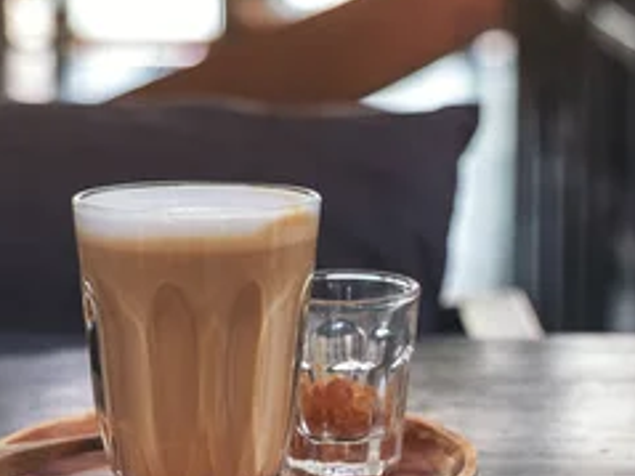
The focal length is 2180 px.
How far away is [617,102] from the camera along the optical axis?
426 cm

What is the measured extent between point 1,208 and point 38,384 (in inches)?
16.2

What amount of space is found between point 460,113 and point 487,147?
5929 mm

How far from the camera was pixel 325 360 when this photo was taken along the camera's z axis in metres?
1.05

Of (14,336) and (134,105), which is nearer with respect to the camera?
(14,336)

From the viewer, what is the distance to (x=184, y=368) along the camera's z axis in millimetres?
936

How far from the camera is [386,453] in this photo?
1029 mm

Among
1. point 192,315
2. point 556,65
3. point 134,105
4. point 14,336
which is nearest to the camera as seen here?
point 192,315

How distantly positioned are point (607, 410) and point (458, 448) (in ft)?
0.57

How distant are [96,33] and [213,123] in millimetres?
9223

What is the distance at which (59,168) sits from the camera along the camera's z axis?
1.67 meters

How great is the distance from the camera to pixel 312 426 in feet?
3.37

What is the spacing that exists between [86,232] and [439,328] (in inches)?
32.4

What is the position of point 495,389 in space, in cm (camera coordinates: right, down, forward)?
(10, 9, 125)

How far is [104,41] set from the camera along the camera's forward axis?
34.9ft

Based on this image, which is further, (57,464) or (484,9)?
(484,9)

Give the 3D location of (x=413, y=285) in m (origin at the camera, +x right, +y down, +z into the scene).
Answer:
(0.05, 0.02, 1.08)

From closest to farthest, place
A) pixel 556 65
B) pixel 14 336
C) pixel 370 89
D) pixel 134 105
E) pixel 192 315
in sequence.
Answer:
pixel 192 315 < pixel 14 336 < pixel 134 105 < pixel 556 65 < pixel 370 89

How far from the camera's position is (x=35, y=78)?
9.88 meters

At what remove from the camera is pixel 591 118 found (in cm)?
442

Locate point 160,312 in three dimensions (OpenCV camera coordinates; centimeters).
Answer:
(-7, 3, 93)

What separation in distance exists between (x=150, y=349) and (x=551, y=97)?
4.29 metres

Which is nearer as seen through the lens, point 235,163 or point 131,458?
point 131,458
